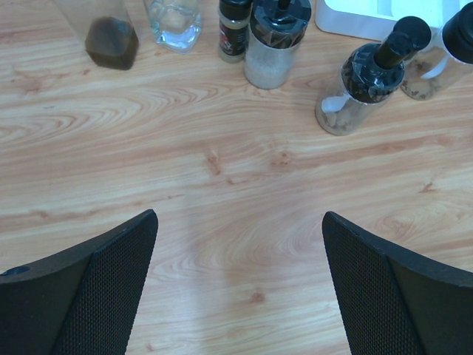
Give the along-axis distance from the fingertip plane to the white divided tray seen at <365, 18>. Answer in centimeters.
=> About 33.1cm along the axis.
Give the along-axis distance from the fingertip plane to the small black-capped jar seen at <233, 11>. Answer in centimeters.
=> About 25.5cm along the axis.
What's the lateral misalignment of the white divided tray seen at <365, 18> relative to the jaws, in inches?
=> It comes to 6.5in right.
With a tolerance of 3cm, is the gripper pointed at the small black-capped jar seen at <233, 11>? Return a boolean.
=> True
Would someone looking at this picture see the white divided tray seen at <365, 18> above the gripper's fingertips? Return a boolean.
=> True.
